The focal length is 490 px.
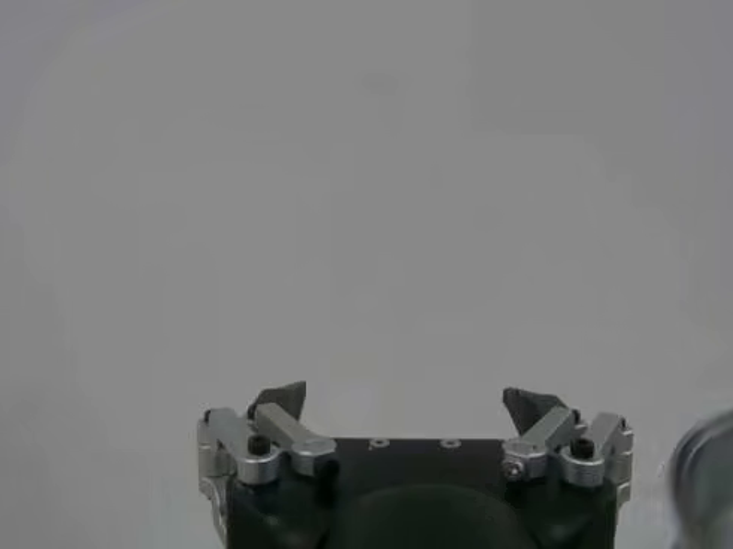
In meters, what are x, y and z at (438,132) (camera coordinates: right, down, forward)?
(0.065, -0.129, 0.442)

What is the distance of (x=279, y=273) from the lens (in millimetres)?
465

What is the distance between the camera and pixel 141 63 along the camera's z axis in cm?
42.9

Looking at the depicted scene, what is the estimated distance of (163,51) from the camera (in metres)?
0.431

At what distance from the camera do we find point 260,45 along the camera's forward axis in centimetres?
43.6

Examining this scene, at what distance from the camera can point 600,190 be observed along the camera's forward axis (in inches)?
17.54

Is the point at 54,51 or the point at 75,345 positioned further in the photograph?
the point at 75,345

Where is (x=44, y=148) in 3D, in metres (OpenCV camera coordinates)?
(-0.282, -0.110, 0.434)

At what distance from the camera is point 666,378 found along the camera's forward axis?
0.481 meters

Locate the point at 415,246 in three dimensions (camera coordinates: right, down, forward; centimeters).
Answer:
(4.6, -2.6, 46.0)

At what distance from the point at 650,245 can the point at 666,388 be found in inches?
5.88

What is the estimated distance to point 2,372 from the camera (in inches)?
18.72

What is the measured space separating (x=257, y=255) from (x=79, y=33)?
0.771 ft

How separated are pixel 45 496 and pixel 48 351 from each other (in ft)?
0.530

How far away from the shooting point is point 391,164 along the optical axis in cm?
45.0

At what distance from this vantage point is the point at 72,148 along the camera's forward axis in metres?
0.437

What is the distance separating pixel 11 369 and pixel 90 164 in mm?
214

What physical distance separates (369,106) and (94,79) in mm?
238

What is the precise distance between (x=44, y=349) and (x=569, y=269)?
0.507 metres
